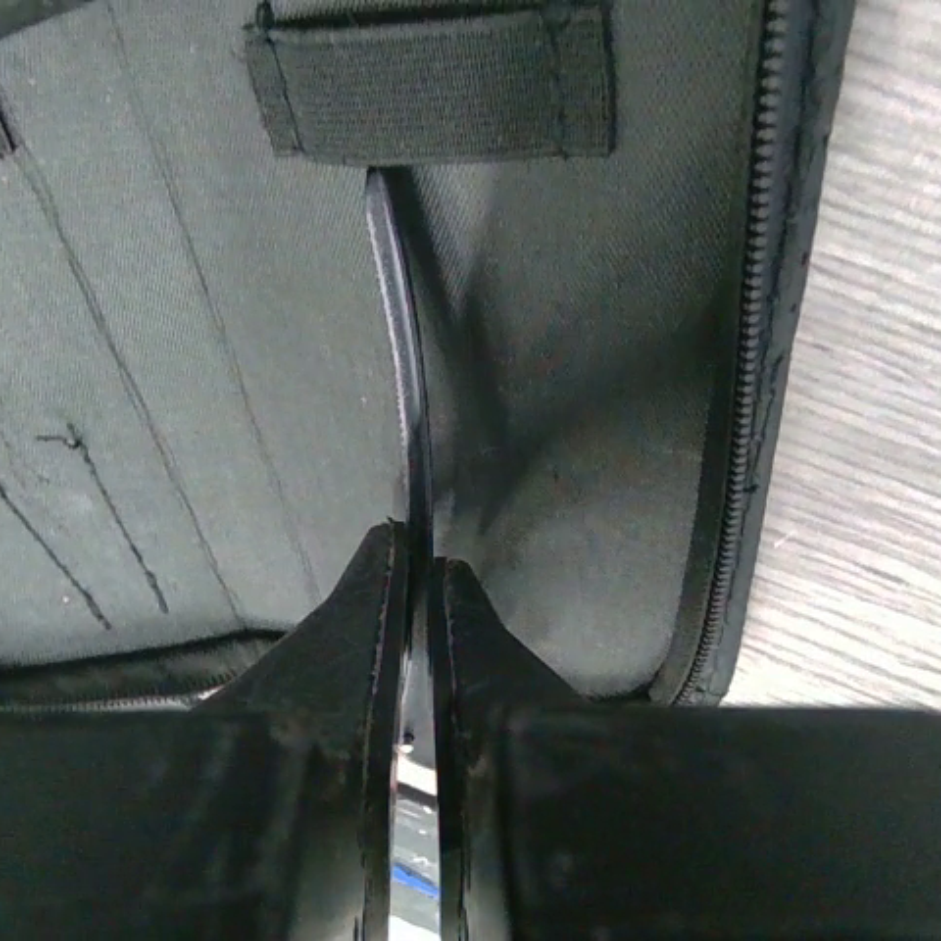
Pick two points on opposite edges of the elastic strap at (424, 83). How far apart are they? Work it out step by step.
Physical span ≈ 4.3 cm
Edge pixels: (256, 87), (615, 79)
Span in pixels = √((615 − 256)² + (87 − 79)²) = 359 px
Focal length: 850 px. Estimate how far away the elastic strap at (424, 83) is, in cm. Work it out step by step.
Distance from the camera = focal length × physical span ÷ span in pixels = 850 × 4.3 ÷ 359 = 10.2 cm
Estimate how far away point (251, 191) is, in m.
0.11
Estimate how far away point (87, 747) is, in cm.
3.3
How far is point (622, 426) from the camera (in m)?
0.12
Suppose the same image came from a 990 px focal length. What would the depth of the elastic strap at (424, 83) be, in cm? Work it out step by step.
Distance from the camera = focal length × physical span ÷ span in pixels = 990 × 4.3 ÷ 359 = 11.9 cm
